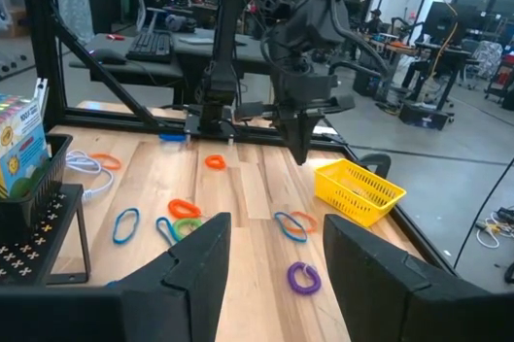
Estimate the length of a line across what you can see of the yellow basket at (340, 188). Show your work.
Real size ≈ 15.1 cm
Edge pixels: (315, 171), (389, 210)
Size in pixels = √((389 - 315)² + (210 - 171)²) = 84 px
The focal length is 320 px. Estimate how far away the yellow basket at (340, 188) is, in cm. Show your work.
Distance from the camera = focal length · real size / size in pixels = 320 · 15.1 / 84 = 57.5 cm
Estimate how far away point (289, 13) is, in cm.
44.0
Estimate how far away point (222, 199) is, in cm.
58.2
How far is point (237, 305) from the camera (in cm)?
39.1
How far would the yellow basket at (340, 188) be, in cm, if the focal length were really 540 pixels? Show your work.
Distance from the camera = focal length · real size / size in pixels = 540 · 15.1 / 84 = 97.1 cm
